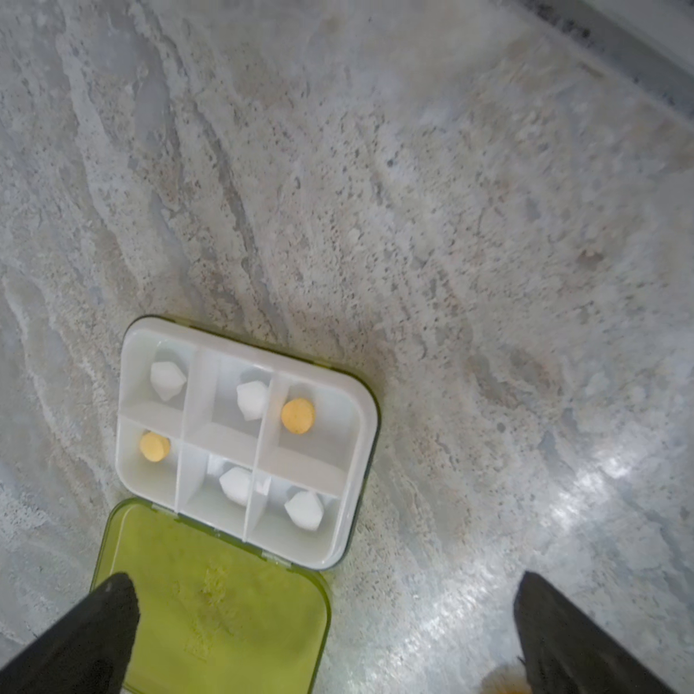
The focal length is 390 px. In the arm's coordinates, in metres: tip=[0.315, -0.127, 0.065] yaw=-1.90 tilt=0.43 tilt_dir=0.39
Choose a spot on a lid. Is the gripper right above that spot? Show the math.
Lid: at (237, 613)
Where the gripper would land: (356, 508)
Offset right in the image ≈ -0.055 m
Offset up in the image ≈ -0.060 m
Image right, in the arm's axes = (cos(yaw), sin(yaw)) = (cos(-1.90), sin(-1.90)) = (-0.323, -0.946)
Image up, in the arm's axes = (-sin(yaw), cos(yaw)) = (0.946, -0.323)
Move = offset right × image right + offset up × image up = -0.055 × (-0.323, -0.946) + (-0.060) × (0.946, -0.323) = (-0.039, 0.071) m
Goal = tip + move = (0.315, -0.127) + (-0.039, 0.071) = (0.276, -0.056) m
Distance to move = √((-0.039)² + 0.071²) = 0.081 m
Lined up (within 0.02 m)? 0.081 ≥ 0.02, so no
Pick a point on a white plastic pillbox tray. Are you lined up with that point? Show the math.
White plastic pillbox tray: at (318, 461)
Where the gripper would land: (356, 508)
Offset right in the image ≈ -0.017 m
Offset up in the image ≈ 0.011 m
Image right, in the arm's axes = (cos(yaw), sin(yaw)) = (cos(-1.90), sin(-1.90)) = (-0.323, -0.946)
Image up, in the arm's axes = (-sin(yaw), cos(yaw)) = (0.946, -0.323)
Move = offset right × image right + offset up × image up = -0.017 × (-0.323, -0.946) + 0.011 × (0.946, -0.323) = (0.016, 0.013) m
Goal = tip + move = (0.315, -0.127) + (0.016, 0.013) = (0.331, -0.114) m
Distance to move = √(0.016² + 0.013²) = 0.021 m
Lined up (within 0.02 m)? 0.021 ≥ 0.02, so no
